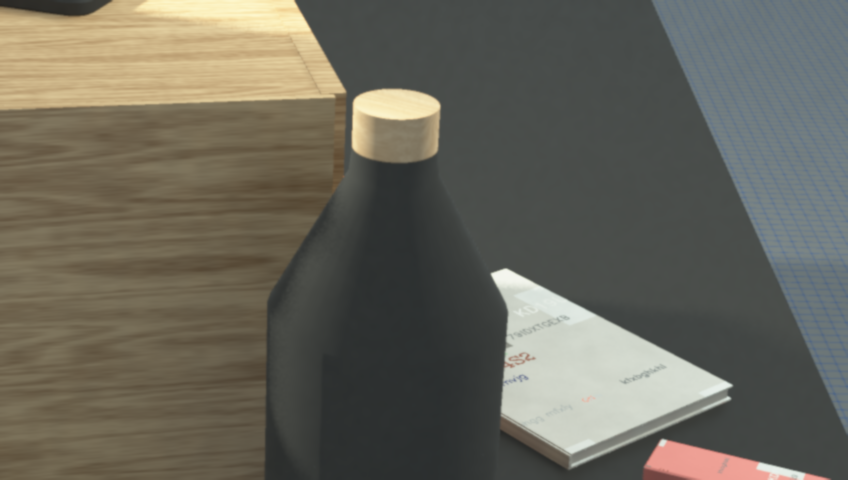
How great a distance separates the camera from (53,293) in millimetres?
763

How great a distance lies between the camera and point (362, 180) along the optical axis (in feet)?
2.19

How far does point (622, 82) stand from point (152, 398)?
0.92 meters

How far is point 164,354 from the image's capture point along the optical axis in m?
0.79

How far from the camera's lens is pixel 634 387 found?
3.680ft

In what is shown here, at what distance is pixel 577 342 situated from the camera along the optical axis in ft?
3.84

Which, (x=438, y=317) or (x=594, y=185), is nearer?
(x=438, y=317)

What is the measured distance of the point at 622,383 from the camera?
112.5 centimetres

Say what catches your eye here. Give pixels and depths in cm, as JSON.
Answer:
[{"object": "book", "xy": [588, 379], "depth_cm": 112.8}]

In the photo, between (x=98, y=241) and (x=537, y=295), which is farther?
(x=537, y=295)

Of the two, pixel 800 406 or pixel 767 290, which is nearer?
pixel 800 406

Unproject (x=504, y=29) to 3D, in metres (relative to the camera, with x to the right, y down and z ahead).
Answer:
(0.074, -0.193, 1.762)

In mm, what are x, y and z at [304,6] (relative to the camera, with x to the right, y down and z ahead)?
(-112, -219, 1797)

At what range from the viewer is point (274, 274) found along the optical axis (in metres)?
0.78

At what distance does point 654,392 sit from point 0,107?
0.51 metres

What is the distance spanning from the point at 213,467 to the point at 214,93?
0.17 m

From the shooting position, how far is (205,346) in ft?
2.59

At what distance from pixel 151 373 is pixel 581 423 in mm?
357
